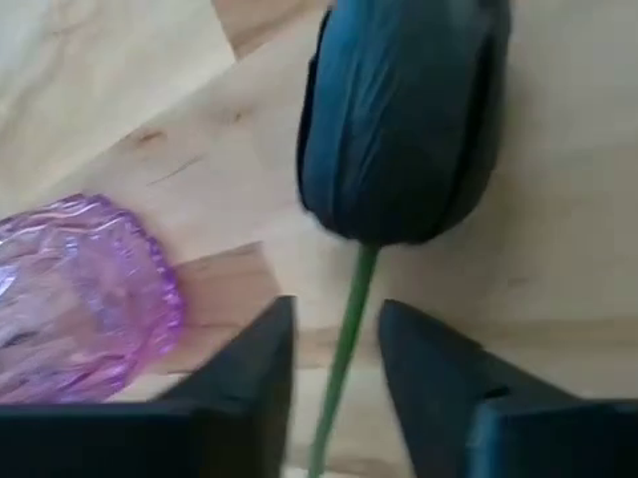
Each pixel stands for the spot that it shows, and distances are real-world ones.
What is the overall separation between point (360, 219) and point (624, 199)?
0.048 m

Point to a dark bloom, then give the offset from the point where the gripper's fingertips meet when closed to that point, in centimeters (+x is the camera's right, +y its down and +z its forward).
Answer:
(404, 122), offset (0.7, -3.6, -4.4)

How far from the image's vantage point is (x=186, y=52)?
4.35 inches

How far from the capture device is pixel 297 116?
0.103 m

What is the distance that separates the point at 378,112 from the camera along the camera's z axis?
66 millimetres

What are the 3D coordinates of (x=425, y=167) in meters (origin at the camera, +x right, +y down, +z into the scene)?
(0.017, -0.011, 0.069)

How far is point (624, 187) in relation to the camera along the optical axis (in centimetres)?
7.9

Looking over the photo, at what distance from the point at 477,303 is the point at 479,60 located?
0.183ft

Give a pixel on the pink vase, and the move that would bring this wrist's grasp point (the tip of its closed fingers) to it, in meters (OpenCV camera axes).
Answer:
(37, 308), offset (-0.092, 0.003, 0.018)

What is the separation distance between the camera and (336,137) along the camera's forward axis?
0.070 meters

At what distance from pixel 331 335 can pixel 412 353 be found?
46 millimetres

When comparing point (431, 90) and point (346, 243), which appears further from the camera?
point (346, 243)

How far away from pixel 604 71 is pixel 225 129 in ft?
0.273

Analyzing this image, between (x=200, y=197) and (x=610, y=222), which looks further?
(x=200, y=197)

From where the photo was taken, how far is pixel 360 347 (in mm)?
122

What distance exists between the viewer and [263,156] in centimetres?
11.2

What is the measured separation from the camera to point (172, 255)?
146 mm

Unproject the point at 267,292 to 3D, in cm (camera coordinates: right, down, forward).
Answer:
(-1.6, 1.6, 13.1)

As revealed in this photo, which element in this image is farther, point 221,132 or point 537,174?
point 221,132
